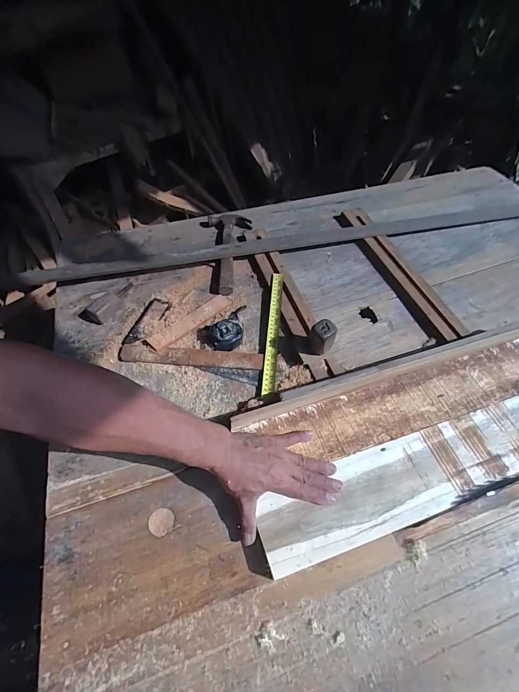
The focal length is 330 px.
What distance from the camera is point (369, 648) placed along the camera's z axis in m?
0.39

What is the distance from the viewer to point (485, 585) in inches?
16.85

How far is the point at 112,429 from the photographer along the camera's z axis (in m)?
0.32

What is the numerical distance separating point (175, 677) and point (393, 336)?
610mm

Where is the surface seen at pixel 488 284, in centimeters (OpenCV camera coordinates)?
(52.4, -14.0, 74.7)

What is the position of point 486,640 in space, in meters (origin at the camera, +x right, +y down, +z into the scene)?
(0.277, 0.359, 0.398)

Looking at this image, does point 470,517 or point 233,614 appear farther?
point 470,517

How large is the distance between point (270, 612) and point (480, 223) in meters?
1.00

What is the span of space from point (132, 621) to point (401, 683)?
1.055ft

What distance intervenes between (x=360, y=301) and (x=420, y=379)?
0.22 metres

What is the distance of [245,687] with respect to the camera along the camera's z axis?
368 mm

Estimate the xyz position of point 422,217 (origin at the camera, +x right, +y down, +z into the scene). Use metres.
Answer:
(0.429, -0.338, 0.856)

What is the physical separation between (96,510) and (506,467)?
60.3 cm

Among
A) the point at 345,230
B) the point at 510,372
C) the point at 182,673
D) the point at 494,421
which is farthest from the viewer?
the point at 345,230

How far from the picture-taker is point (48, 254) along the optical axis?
1710 millimetres

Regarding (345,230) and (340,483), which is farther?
(345,230)

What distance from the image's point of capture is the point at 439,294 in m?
0.73

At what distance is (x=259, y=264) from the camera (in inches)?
29.62

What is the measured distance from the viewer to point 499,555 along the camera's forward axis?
448mm

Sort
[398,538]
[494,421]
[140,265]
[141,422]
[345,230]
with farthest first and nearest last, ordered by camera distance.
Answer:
[345,230] → [140,265] → [494,421] → [398,538] → [141,422]

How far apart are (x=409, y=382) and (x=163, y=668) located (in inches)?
20.29

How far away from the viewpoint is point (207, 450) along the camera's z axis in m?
0.40

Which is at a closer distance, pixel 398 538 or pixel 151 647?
pixel 151 647
